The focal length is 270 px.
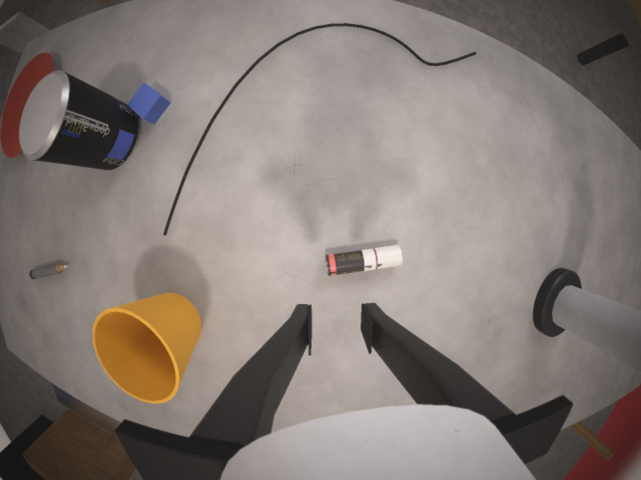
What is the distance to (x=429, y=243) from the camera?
242mm

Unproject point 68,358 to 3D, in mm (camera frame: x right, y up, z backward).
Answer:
(-371, -175, -247)

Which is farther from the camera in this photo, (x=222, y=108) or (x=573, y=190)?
(x=573, y=190)

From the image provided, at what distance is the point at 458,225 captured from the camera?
24.1 cm

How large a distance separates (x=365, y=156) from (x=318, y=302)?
0.14m

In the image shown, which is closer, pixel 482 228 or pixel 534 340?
pixel 482 228

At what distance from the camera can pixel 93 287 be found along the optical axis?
9.29 inches

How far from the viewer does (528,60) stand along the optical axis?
8.62 inches

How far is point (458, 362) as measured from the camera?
26.0 centimetres

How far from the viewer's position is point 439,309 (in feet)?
0.82

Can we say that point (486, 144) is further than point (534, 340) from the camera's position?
No

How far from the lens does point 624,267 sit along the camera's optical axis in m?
0.26

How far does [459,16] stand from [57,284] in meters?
1.87

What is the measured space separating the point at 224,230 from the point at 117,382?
173 millimetres

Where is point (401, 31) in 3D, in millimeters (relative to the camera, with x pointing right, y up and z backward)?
(84, 217, -215)

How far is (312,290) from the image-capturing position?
0.24 metres

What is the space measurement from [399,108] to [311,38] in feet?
0.36

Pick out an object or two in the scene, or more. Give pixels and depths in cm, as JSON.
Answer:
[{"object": "block", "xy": [149, 103], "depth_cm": 19.6}, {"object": "can", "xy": [77, 124], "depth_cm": 13.1}, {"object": "cup", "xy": [142, 348], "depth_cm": 21.1}, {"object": "marker", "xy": [47, 270], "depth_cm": 21.8}, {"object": "battery", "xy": [363, 260], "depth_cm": 22.3}]
